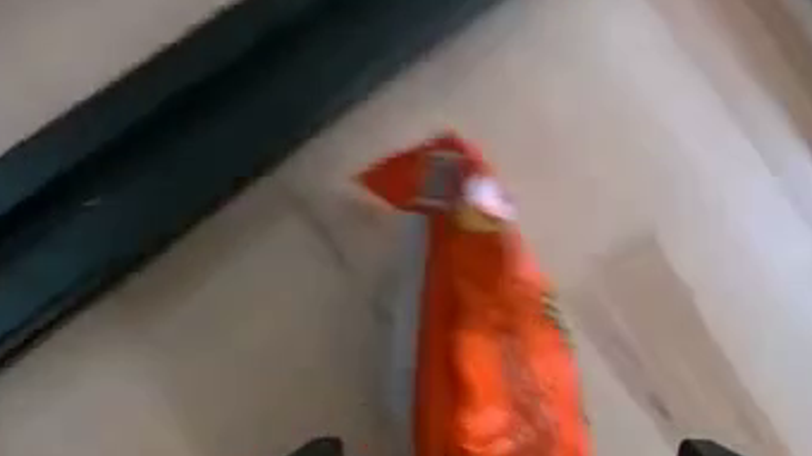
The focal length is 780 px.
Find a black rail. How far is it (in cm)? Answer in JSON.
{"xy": [158, 122], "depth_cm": 12.3}
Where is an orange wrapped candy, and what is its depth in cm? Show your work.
Position in the image: (505, 423)
Edge pixels: (412, 404), (578, 371)
Apparent size = sqrt((578 - 412)**2 + (404 - 371)**2) = 169 px
Physical size ~ 2.7 cm
Distance from the camera = focal length * physical size / apparent size = 780 * 2.7 / 169 = 12.5 cm
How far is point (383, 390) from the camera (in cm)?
13.8
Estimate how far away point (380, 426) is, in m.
0.137
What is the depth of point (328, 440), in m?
0.102
